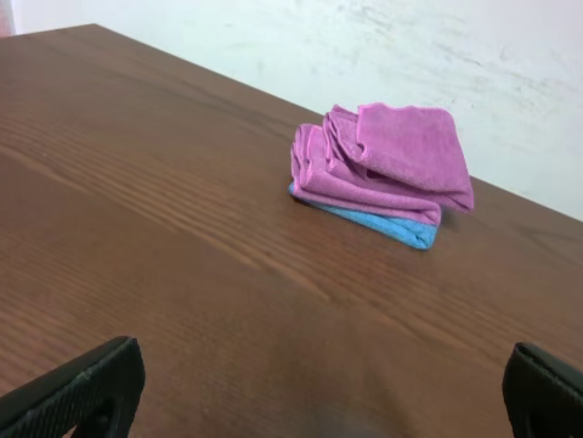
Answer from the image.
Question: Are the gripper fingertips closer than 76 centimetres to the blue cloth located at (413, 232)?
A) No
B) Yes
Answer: B) Yes

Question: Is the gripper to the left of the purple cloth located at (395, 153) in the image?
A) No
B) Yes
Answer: B) Yes

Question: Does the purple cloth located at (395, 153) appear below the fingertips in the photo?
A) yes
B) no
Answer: B) no

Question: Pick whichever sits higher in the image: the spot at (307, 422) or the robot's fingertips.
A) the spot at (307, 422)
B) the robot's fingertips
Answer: B) the robot's fingertips

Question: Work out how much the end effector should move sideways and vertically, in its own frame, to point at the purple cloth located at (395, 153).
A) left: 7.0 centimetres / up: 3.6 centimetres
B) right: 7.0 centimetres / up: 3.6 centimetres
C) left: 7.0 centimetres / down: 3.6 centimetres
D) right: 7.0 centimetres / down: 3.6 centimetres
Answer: D) right: 7.0 centimetres / down: 3.6 centimetres

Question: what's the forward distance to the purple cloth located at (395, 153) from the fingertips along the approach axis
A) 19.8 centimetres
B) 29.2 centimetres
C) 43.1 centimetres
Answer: B) 29.2 centimetres

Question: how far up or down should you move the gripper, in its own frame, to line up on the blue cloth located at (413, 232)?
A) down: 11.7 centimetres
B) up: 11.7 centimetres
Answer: A) down: 11.7 centimetres

